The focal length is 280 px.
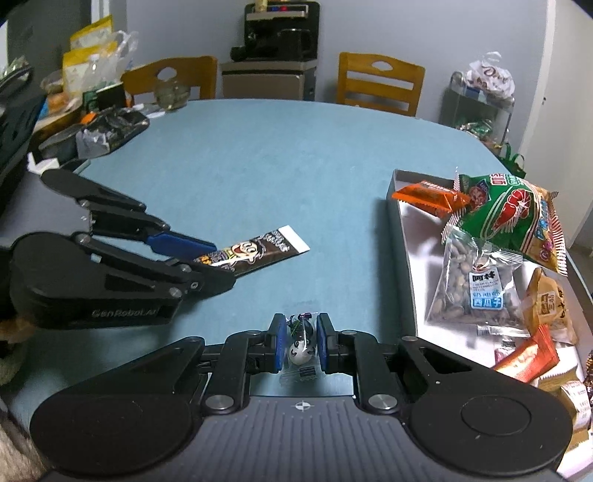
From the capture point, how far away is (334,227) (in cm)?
25.9

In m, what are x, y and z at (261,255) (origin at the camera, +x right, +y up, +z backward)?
(-0.033, 0.000, -0.215)

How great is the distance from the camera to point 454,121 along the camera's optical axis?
118.0 cm

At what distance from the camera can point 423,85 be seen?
1186 mm

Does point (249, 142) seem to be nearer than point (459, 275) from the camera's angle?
No

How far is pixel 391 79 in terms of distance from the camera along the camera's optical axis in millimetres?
1173

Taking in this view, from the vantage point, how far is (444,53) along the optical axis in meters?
1.019

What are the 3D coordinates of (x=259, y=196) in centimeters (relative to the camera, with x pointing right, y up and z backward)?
(-4.7, 6.3, -29.4)

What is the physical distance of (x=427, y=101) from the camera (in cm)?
124.2

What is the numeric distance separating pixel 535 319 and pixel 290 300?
186mm

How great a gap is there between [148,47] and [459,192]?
2.017 metres

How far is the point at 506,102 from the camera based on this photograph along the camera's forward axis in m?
0.907

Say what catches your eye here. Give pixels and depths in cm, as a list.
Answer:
- tiny wrapped candy [301, 347]: 13.1 cm
- tube [256, 250]: 21.7 cm

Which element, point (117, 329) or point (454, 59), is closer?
point (117, 329)

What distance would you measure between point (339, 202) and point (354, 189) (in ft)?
0.120

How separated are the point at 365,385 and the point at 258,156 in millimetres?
365

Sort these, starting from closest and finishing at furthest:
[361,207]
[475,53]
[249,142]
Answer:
[361,207] → [249,142] → [475,53]

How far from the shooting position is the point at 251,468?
1.43 inches
